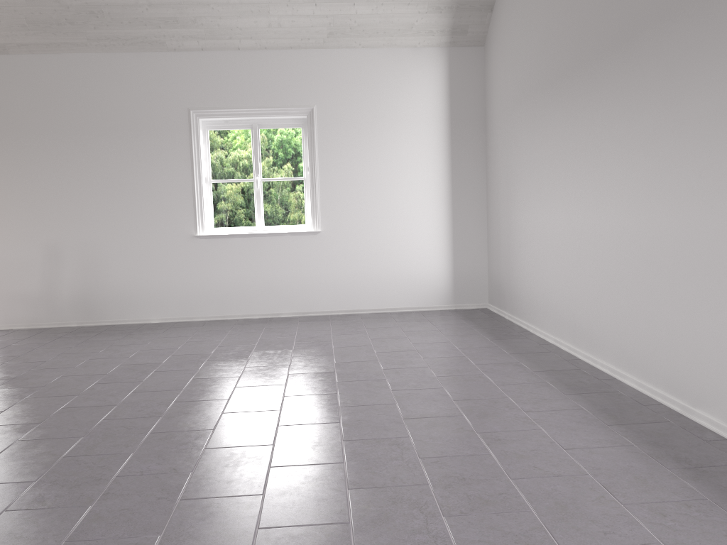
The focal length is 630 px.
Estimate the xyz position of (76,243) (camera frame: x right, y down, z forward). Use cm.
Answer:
(-282, -28, 618)

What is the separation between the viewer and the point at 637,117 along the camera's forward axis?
11.0ft

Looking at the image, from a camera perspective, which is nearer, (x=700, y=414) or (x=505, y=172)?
(x=700, y=414)

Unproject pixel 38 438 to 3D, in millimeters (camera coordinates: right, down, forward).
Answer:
(-1537, 784, 2979)

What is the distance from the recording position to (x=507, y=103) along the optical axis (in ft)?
18.3

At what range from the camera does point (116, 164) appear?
6.14 m

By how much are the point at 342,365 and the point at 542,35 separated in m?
2.84

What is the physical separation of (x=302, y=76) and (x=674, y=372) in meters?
4.47

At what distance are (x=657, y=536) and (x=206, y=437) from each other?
190 cm

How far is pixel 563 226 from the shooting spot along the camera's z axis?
14.5ft

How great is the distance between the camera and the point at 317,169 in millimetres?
6276

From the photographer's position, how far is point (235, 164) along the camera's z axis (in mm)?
6425

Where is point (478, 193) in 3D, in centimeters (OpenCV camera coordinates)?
(118, -81, 641)

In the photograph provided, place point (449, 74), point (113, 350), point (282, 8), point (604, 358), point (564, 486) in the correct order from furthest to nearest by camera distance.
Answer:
point (449, 74), point (282, 8), point (113, 350), point (604, 358), point (564, 486)

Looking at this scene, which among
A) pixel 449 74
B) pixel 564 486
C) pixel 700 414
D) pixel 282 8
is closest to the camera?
pixel 564 486

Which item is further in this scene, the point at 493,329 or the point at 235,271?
the point at 235,271

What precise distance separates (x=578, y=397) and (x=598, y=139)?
1.58m

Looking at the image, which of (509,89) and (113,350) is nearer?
(113,350)

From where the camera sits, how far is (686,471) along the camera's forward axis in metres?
2.36

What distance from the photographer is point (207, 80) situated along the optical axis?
6134 millimetres

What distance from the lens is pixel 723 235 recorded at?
2.67 meters

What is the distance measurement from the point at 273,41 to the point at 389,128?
4.55 ft

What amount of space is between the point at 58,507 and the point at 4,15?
507cm
